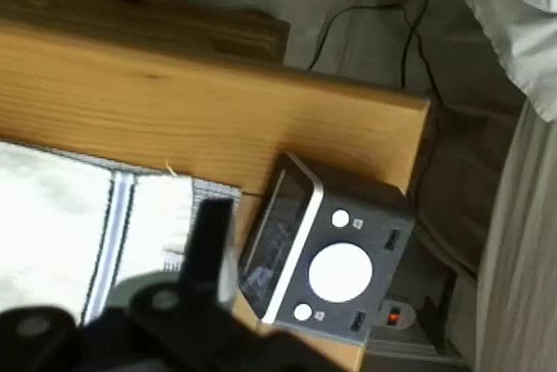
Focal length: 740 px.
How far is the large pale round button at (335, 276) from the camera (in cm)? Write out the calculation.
True size ≈ 3.9 cm
Edges: (317, 295), (361, 251)
Size in pixels = sqrt((361 - 317)^2 + (295 - 251)^2) = 62 px
Distance = focal length * true size / size in pixels = 740 * 3.9 / 62 = 46.5 cm
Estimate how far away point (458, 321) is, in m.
1.04
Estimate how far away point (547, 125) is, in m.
0.80
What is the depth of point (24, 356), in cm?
10.0
